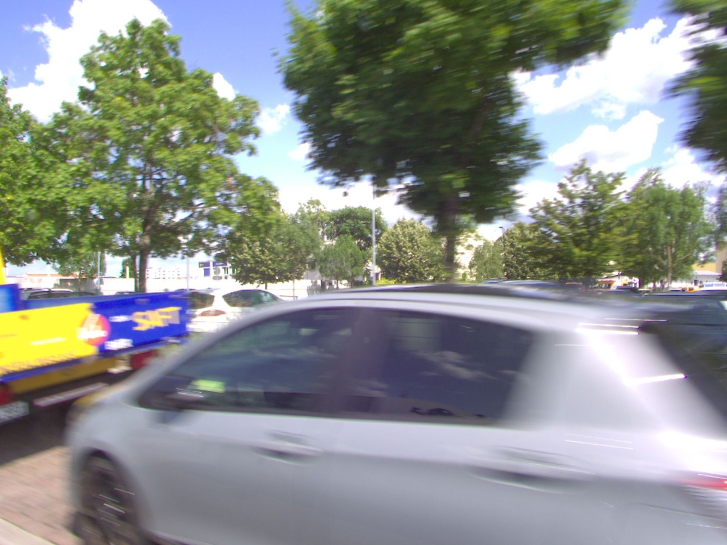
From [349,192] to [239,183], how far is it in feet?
18.8

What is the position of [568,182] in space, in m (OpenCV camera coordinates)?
(9.19, -3.86, 22.67)

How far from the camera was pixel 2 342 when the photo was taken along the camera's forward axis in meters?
3.63

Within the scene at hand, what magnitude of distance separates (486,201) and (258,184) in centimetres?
703

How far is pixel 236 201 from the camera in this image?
14614 mm

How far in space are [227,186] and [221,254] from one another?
414 centimetres

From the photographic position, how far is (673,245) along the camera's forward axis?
3783 centimetres

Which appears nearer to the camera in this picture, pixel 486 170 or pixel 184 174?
pixel 486 170

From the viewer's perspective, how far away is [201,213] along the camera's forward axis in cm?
1337

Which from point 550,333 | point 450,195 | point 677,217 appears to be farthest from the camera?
point 677,217

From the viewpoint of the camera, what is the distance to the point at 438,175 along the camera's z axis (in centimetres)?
777

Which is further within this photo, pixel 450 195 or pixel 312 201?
pixel 312 201

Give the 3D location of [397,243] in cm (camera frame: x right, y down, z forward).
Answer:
(325, -272, 4832)

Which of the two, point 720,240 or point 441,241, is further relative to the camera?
point 720,240

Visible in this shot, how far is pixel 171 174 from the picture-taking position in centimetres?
1041

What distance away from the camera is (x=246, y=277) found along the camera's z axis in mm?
34893

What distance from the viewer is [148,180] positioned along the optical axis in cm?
1371

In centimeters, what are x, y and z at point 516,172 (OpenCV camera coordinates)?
(279, -177, 921)

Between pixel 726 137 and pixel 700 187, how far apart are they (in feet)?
121

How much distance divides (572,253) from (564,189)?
303 cm

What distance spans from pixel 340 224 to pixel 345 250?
8.99m

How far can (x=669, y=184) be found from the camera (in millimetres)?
34016

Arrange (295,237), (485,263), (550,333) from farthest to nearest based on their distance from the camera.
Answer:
(485,263), (295,237), (550,333)
